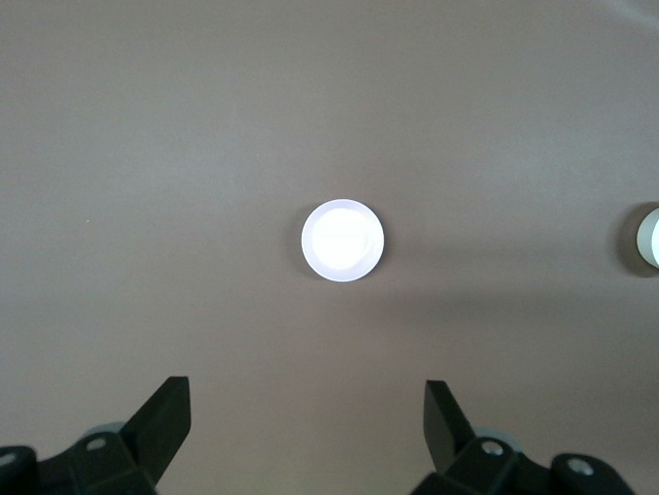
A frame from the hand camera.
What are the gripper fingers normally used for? Grasping and holding objects
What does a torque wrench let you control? How tightly a fastener is turned
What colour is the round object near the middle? White
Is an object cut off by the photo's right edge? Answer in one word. Yes
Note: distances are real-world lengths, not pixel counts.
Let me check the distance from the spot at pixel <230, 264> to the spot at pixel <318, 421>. 29.2cm
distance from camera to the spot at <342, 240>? 61.7cm
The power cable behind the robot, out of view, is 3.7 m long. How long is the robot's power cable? The power cable is 3.7 m long.
